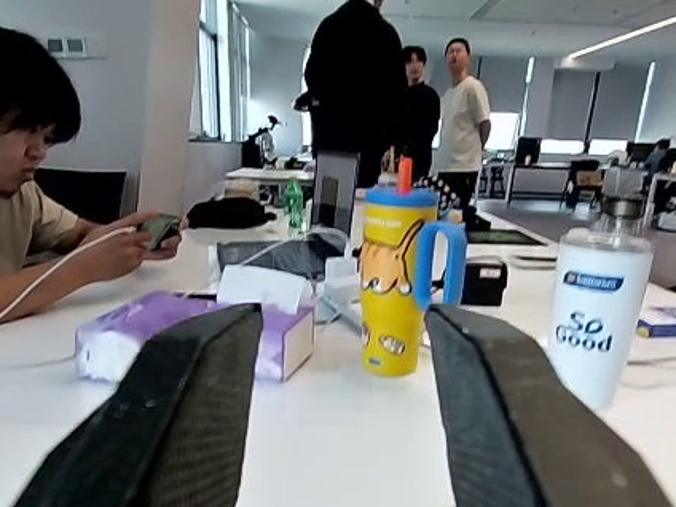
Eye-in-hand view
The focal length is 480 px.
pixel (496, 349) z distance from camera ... 2.7 inches.
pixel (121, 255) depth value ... 29.7 inches.
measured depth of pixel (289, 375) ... 21.2 inches.
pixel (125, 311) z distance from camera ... 21.0 inches.
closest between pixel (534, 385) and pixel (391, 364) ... Pixel (534, 385).
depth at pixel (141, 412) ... 2.3 inches.
